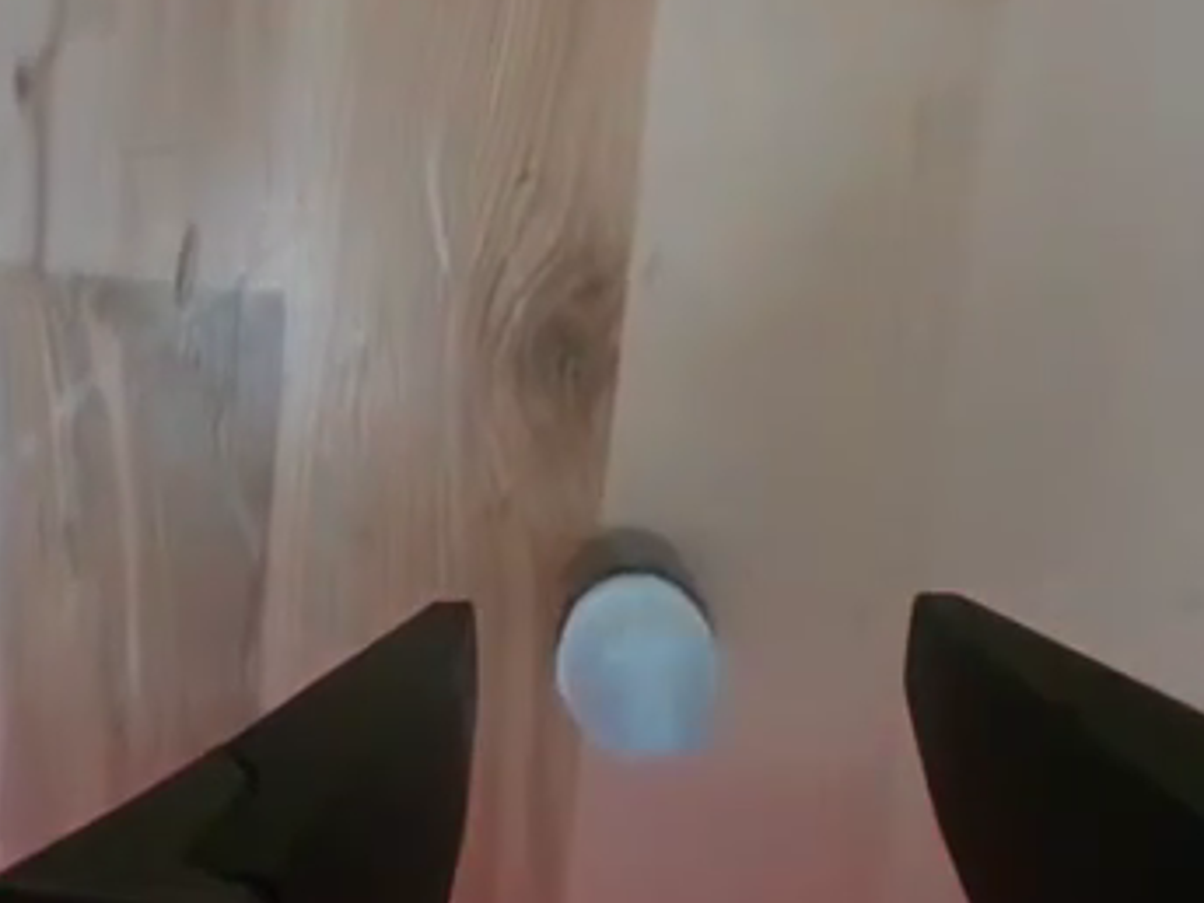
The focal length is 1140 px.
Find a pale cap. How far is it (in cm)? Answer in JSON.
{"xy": [631, 645], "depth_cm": 12.0}
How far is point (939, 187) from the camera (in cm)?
15.1
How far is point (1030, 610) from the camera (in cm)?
15.7
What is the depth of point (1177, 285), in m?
0.153
